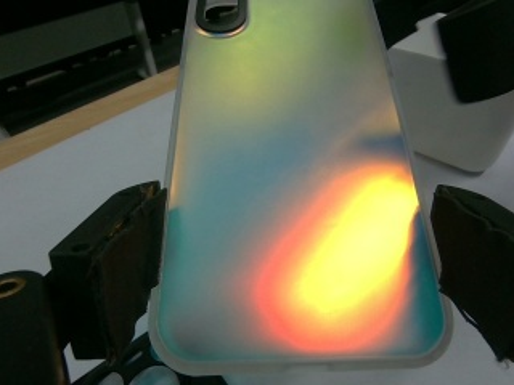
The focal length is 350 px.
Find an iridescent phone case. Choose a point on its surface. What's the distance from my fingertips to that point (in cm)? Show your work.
Where the fingertips would meet: at (293, 216), depth: about 11.4 cm
Iridescent phone case: at (297, 287), depth: about 8.1 cm
Forward = object depth - fingertip depth = 8.1 - 11.4 = -3.3 cm
Right of the fingertips: about -0.2 cm
Down from the fingertips: about 1.5 cm
Straight-line distance = sqrt(forward^2 + right^2 + down^2) = sqrt((-3.3)^2 + (-0.2)^2 + 1.5^2) = 3.6 cm
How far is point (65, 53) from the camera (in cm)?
151.6
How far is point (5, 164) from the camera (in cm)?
38.4
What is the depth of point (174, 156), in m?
0.09
